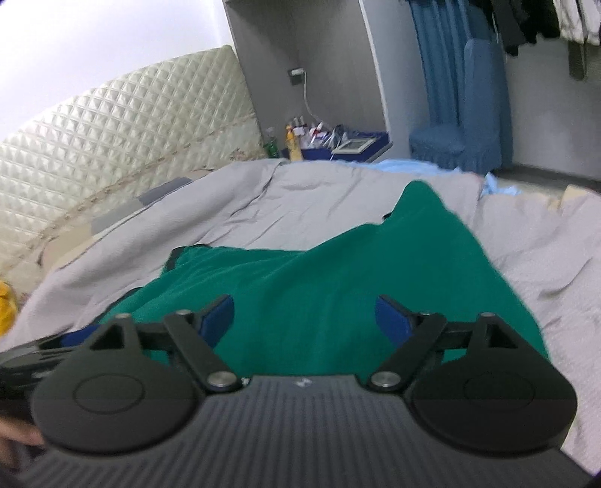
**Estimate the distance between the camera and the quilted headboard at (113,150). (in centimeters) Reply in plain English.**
From where the picture was taken, the quilted headboard at (113,150) is about 74.8 centimeters away.

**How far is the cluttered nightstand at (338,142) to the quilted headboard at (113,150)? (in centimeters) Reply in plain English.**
The Euclidean distance from the cluttered nightstand at (338,142) to the quilted headboard at (113,150) measures 98.4 centimeters.

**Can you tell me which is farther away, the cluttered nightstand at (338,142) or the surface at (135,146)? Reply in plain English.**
Between the cluttered nightstand at (338,142) and the surface at (135,146), the more distant from the lens is the cluttered nightstand at (338,142).

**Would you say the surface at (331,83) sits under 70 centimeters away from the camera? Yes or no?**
No.

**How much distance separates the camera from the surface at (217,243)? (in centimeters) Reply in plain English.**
The camera sees the surface at (217,243) at a depth of 58.6 centimeters.

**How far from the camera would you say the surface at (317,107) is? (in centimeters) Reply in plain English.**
The surface at (317,107) has a depth from the camera of 145.5 centimeters.

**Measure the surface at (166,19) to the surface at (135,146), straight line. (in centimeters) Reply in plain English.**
A string stretched from the surface at (166,19) to the surface at (135,146) would measure 62.4 centimeters.

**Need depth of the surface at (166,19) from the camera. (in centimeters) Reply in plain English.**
The surface at (166,19) is at a depth of 81.6 centimeters.

